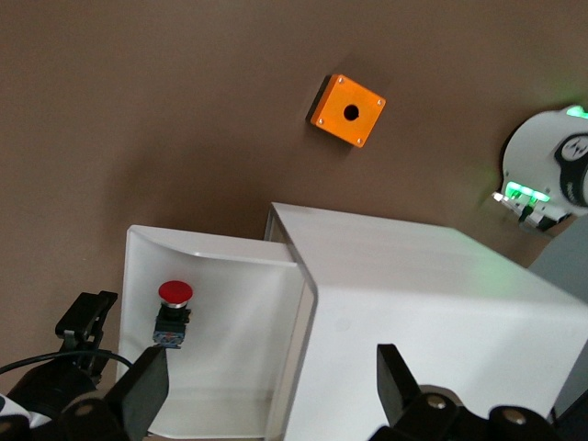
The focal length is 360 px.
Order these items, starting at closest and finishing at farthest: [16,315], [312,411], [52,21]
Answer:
[312,411]
[52,21]
[16,315]

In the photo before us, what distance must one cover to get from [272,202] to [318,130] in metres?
0.135

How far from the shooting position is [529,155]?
0.577 metres

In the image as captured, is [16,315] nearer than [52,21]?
No

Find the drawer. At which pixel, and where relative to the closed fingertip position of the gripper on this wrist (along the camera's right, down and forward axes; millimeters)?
[139,277], offset (-170, 4, 245)

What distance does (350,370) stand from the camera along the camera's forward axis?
35.9cm

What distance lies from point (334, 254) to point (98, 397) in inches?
12.53

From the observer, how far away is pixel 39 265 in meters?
0.541

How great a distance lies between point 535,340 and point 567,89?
1.532 feet

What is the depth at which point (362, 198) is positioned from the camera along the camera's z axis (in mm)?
613

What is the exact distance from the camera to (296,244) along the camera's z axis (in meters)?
0.411

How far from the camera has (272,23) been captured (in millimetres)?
480

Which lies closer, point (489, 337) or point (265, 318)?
point (489, 337)

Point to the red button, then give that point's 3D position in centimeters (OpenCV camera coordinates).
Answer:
(173, 311), at (-14.3, 10.5, 41.3)

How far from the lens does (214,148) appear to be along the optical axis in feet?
1.736

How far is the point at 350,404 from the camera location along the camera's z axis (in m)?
0.378

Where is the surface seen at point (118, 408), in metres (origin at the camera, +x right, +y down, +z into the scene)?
(-0.056, 0.059, 0.112)

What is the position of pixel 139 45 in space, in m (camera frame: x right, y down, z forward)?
(-0.204, -0.230, 0.459)

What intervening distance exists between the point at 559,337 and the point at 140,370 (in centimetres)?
46.2
